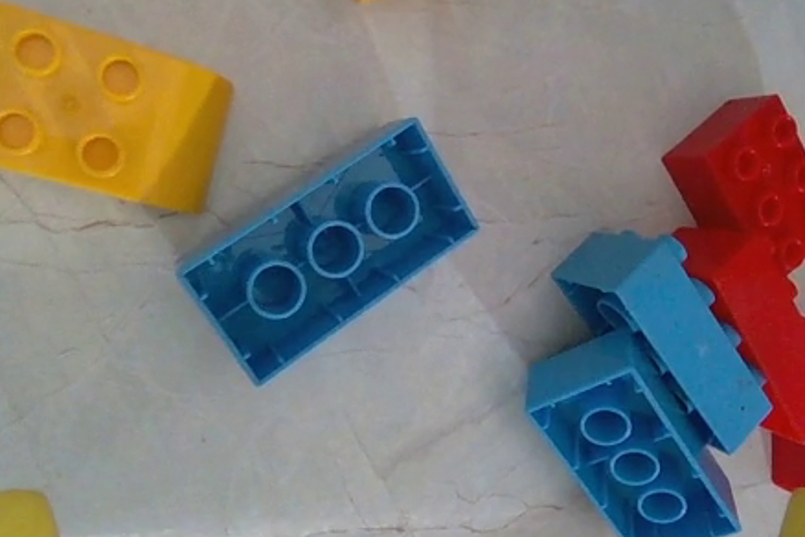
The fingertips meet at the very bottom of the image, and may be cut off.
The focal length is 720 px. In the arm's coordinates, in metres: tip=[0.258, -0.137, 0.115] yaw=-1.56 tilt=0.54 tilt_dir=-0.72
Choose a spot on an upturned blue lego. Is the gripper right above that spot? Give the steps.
Upturned blue lego: pixel (329, 247)
Where the gripper would land: (272, 370)
Error right in the picture ≈ 0.011 m
Error up in the picture ≈ 0.032 m
Picture right, in the arm's axes = (cos(yaw), sin(yaw)) = (cos(-1.56), sin(-1.56)) = (0.011, -1.000)
Picture up, in the arm's axes = (-sin(yaw), cos(yaw)) = (1.000, 0.011)
Move = error right * picture right + error up * picture up = 0.011 * (0.011, -1.000) + 0.032 * (1.000, 0.011) = (0.032, -0.011) m
Target = tip + move = (0.258, -0.137) + (0.032, -0.011) = (0.290, -0.148) m
Distance to move = sqrt(0.032^2 + (-0.011)^2) = 0.034 m
Lined up (within 0.02 m)? 0.034 >= 0.02, so no
